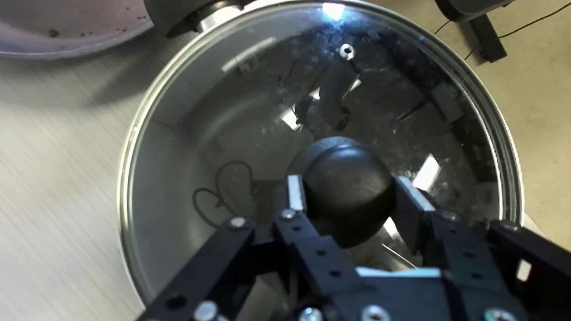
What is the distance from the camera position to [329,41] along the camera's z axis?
21.7 centimetres

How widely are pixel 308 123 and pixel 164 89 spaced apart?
95 millimetres

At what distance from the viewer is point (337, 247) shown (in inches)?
3.90

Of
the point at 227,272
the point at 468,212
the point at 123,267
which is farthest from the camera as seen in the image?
the point at 123,267

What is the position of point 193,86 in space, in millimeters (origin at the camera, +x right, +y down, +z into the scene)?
(-60, -49, 214)

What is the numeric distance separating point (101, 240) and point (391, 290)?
10.63 inches

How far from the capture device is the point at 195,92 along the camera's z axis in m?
0.214

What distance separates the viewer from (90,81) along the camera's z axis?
0.979ft

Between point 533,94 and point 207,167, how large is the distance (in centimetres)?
176.1

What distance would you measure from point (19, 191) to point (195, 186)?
0.576 feet

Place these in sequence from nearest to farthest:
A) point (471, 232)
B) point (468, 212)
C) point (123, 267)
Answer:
point (471, 232) < point (468, 212) < point (123, 267)

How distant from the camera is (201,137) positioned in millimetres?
219

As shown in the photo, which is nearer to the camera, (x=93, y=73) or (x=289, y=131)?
(x=289, y=131)

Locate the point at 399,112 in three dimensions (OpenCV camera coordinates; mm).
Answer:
(76, -33, 219)

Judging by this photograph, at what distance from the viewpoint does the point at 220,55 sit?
0.700 ft

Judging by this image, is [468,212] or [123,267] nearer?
[468,212]

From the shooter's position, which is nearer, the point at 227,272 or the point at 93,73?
the point at 227,272

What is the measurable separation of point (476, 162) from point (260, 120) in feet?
0.476

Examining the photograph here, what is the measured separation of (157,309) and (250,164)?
14.3 centimetres

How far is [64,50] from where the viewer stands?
255mm

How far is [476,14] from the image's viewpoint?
0.316 m

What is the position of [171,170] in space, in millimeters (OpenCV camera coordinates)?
(-75, 6, 214)

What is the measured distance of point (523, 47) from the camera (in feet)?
4.937
